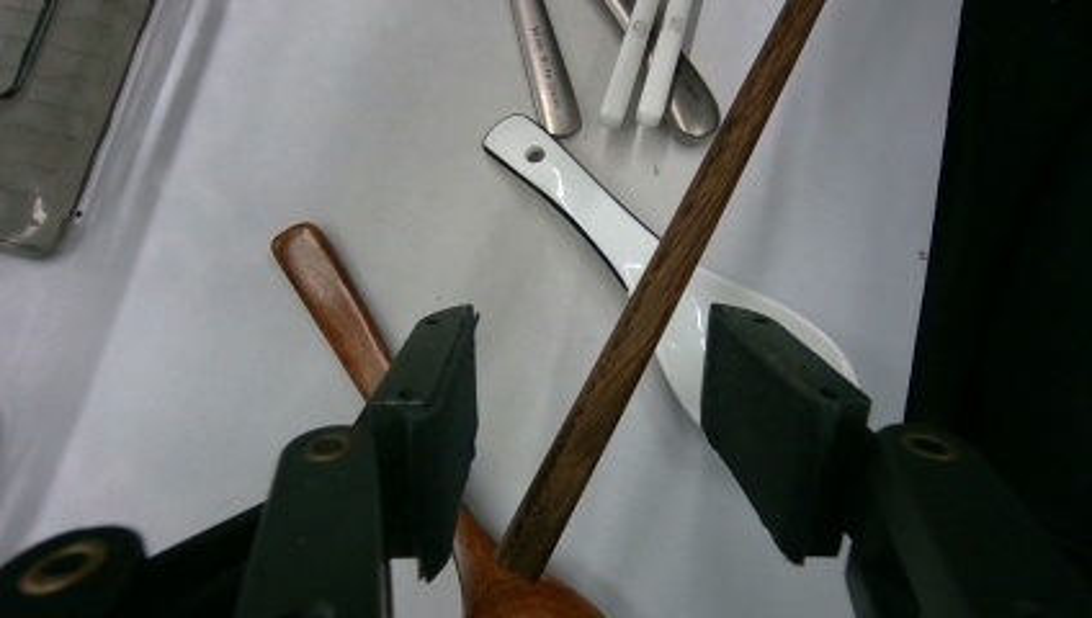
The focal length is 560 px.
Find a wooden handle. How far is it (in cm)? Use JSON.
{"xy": [305, 253], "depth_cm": 16.6}
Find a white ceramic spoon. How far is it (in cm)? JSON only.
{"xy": [524, 148], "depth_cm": 16.9}
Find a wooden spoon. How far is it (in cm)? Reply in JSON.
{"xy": [361, 356], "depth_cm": 16.1}
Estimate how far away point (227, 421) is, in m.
0.16
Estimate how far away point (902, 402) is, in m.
0.16
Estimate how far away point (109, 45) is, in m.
0.17
